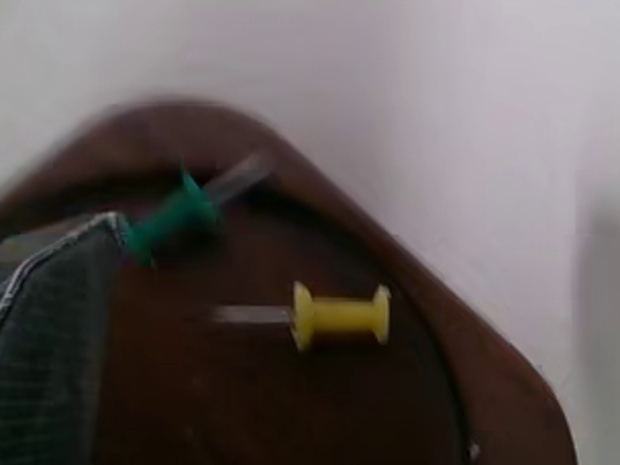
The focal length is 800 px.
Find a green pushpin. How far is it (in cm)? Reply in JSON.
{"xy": [194, 207], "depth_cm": 12.4}
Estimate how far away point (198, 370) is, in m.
0.113
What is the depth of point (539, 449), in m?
0.106
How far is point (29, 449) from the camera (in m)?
0.071
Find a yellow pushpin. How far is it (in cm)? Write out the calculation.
Location: (317, 315)
Opposite edges: (215, 317), (388, 317)
Size in pixels = 388 - 215 = 173 px
Physical size ≈ 2.5 cm
Depth = focal length * physical size / size in pixels = 800 * 2.5 / 173 = 11.6 cm
